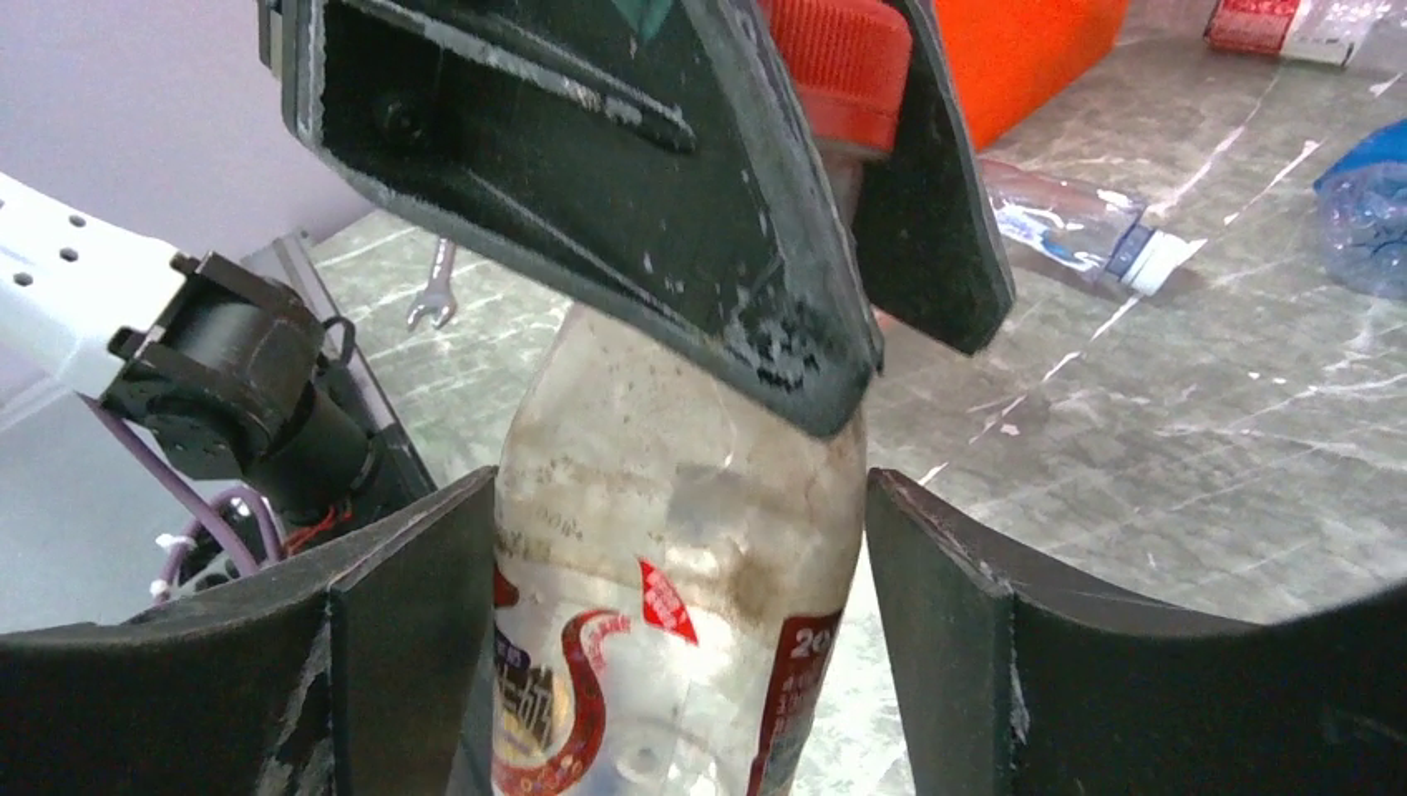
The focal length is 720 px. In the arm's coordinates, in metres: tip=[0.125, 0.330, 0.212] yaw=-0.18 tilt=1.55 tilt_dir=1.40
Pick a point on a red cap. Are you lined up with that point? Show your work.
Red cap: at (842, 40)
Where the gripper would land, going straight down: (688, 485)
Offset right in the image ≈ 0.042 m
Offset up in the image ≈ 0.011 m
Image right, in the arm's axes = (cos(yaw), sin(yaw)) = (cos(-0.18), sin(-0.18)) = (0.984, -0.179)
Image up, in the arm's axes = (-sin(yaw), cos(yaw)) = (0.179, 0.984)
Move = offset right × image right + offset up × image up = 0.042 × (0.984, -0.179) + 0.011 × (0.179, 0.984) = (0.043, 0.003) m
Goal = tip + move = (0.125, 0.330) + (0.043, 0.003) = (0.168, 0.333) m
Length of the move = √(0.043² + 0.003²) = 0.043 m
Lined up (within 0.02 m)? 0.043 ≥ 0.02, so no
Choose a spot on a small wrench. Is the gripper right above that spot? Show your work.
Small wrench: at (437, 305)
Where the gripper would land, going straight down: (688, 485)
Offset right in the image ≈ -0.251 m
Offset up in the image ≈ 0.298 m
Image right, in the arm's axes = (cos(yaw), sin(yaw)) = (cos(-0.18), sin(-0.18)) = (0.984, -0.179)
Image up, in the arm's axes = (-sin(yaw), cos(yaw)) = (0.179, 0.984)
Move = offset right × image right + offset up × image up = -0.251 × (0.984, -0.179) + 0.298 × (0.179, 0.984) = (-0.194, 0.338) m
Goal = tip + move = (0.125, 0.330) + (-0.194, 0.338) = (-0.069, 0.668) m
Length of the move = √((-0.194)² + 0.338²) = 0.390 m
Lined up (within 0.02 m)? 0.390 ≥ 0.02, so no
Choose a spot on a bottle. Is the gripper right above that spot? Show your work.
Bottle: at (1062, 216)
Where the gripper would land, going straight down: (688, 485)
Offset right in the image ≈ 0.158 m
Offset up in the image ≈ 0.241 m
Image right, in the arm's axes = (cos(yaw), sin(yaw)) = (cos(-0.18), sin(-0.18)) = (0.984, -0.179)
Image up, in the arm's axes = (-sin(yaw), cos(yaw)) = (0.179, 0.984)
Move = offset right × image right + offset up × image up = 0.158 × (0.984, -0.179) + 0.241 × (0.179, 0.984) = (0.199, 0.209) m
Goal = tip + move = (0.125, 0.330) + (0.199, 0.209) = (0.324, 0.539) m
Length of the move = √(0.199² + 0.209²) = 0.289 m
Lined up (within 0.02 m)? 0.289 ≥ 0.02, so no
